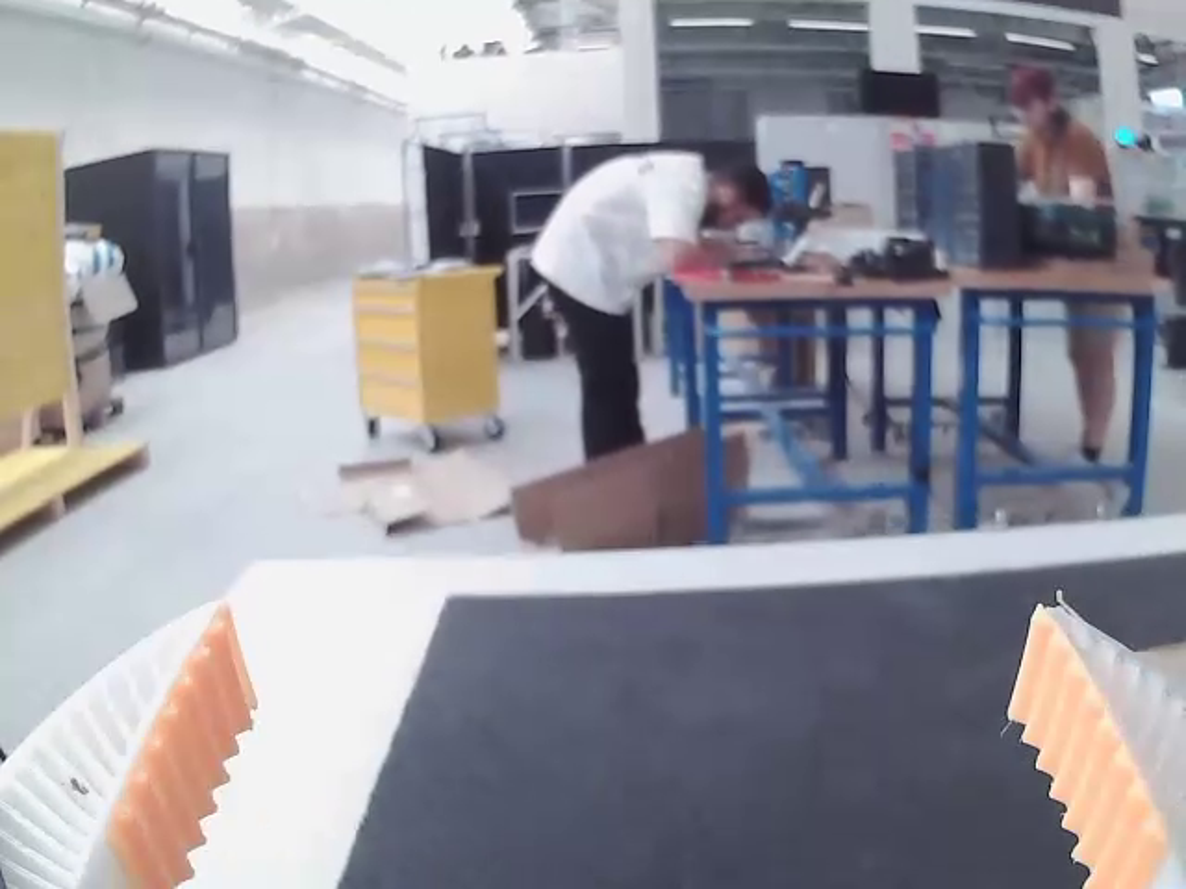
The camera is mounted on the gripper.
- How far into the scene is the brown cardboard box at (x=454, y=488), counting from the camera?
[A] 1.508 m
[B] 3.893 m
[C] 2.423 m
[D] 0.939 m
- [B] 3.893 m
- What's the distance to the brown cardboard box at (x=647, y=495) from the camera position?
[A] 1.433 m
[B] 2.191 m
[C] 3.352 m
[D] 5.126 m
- [C] 3.352 m
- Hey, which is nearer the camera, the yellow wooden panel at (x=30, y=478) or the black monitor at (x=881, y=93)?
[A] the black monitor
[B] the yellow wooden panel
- [B] the yellow wooden panel
